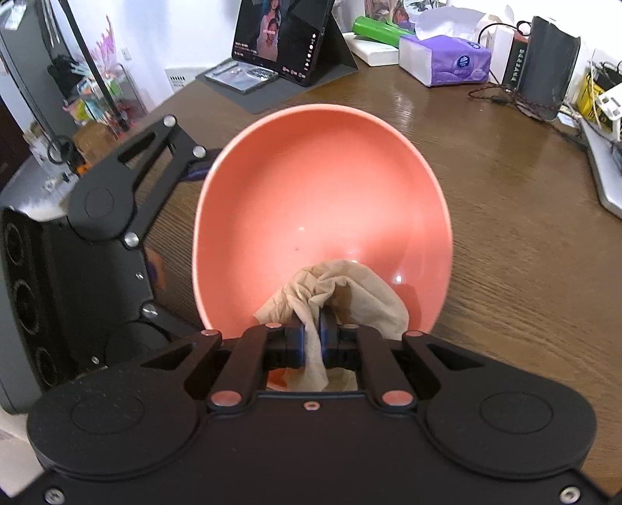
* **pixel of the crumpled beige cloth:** (350, 287)
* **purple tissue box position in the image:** (446, 60)
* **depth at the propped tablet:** 41.1 cm.
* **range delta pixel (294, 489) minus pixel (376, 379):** -3.0 cm.
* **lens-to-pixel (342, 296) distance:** 13.4 cm.
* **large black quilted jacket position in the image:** Can't see any large black quilted jacket.
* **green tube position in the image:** (377, 28)
